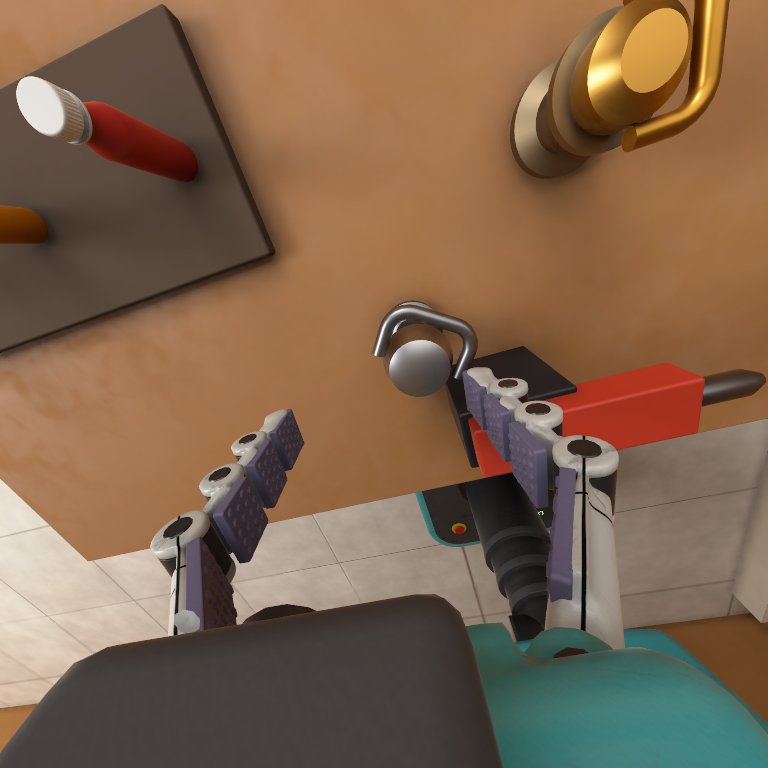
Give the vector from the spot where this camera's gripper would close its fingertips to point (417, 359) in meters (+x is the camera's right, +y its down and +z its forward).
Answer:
(0.020, -0.030, 0.013)

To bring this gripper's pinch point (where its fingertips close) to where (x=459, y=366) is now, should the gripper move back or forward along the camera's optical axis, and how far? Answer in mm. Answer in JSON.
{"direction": "forward", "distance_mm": 21}

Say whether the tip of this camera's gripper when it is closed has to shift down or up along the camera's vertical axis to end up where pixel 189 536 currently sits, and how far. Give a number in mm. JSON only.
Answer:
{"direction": "down", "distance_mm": 26}

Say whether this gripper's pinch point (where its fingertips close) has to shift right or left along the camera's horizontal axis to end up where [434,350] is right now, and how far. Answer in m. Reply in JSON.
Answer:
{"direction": "right", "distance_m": 0.029}

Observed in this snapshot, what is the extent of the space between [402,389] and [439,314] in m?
0.046

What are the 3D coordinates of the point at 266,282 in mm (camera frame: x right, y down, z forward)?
(-91, -78, 233)

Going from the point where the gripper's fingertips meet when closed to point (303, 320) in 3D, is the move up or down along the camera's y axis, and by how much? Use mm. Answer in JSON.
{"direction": "up", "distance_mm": 69}

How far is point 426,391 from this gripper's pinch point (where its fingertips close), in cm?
3.7

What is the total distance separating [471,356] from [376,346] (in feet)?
0.173

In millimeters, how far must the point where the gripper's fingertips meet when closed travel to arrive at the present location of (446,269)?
137

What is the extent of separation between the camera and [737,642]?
1.456 metres

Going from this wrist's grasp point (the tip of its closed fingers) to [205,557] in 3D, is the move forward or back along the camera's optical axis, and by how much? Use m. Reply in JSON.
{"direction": "back", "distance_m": 0.068}

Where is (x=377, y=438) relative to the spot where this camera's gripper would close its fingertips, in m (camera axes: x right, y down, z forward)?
(-0.004, 0.035, 0.141)

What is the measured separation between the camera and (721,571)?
1.409 metres

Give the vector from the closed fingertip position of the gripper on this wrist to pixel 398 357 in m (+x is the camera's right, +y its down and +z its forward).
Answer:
(0.010, -0.032, 0.015)

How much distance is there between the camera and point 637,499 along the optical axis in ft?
4.076

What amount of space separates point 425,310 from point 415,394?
47 mm

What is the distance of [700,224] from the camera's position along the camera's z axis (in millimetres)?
208

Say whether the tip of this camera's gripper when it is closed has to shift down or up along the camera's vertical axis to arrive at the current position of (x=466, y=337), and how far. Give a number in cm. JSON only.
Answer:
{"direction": "up", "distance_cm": 4.2}

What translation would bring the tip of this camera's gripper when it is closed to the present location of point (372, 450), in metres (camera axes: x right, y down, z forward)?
(-0.009, 0.048, 0.147)
